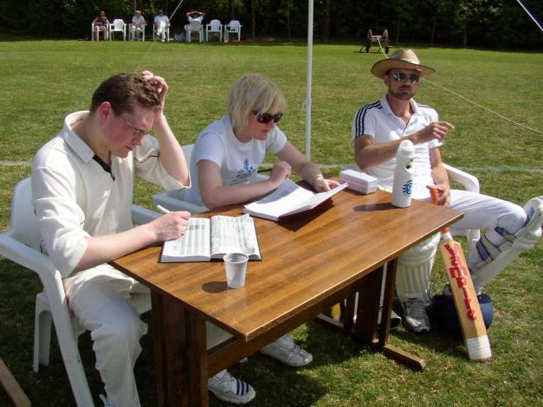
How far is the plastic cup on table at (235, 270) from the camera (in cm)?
164.9
